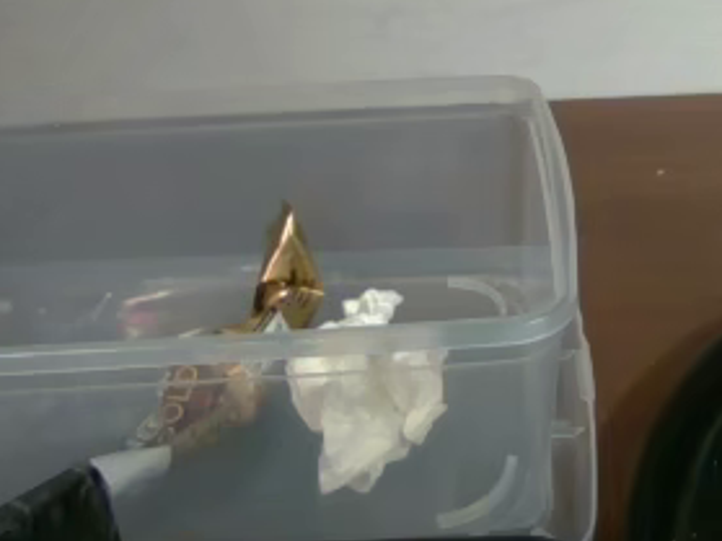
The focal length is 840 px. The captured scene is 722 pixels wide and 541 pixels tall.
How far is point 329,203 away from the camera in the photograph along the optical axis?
0.427 metres

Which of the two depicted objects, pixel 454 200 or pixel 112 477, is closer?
pixel 112 477

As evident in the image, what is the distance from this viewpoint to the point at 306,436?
30.0 cm

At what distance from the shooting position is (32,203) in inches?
17.50

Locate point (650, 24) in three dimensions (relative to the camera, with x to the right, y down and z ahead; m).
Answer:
(0.205, -0.175, 0.564)

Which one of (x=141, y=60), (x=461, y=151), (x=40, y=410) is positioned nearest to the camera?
(x=40, y=410)

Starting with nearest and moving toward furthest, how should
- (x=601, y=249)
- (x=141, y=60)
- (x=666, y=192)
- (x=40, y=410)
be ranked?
1. (x=40, y=410)
2. (x=601, y=249)
3. (x=666, y=192)
4. (x=141, y=60)

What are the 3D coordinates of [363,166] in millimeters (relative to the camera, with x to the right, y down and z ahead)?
(3, -50, 410)

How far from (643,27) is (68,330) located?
0.411 m

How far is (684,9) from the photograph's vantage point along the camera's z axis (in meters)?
0.554

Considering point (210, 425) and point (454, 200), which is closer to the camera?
point (210, 425)

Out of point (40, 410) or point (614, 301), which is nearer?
point (40, 410)

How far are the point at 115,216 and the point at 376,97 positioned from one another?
0.475 feet

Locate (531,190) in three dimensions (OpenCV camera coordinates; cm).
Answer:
(7.8, -3.6, 37.5)

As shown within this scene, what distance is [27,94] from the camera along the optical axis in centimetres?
66.6

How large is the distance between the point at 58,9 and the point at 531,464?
49.3cm

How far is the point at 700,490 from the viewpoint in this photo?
0.292 meters

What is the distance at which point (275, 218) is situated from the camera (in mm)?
437

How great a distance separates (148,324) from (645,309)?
0.238 metres

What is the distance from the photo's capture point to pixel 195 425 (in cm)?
29.4

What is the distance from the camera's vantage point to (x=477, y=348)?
0.231 meters

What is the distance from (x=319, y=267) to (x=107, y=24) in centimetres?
29.3

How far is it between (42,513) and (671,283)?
36.4 cm
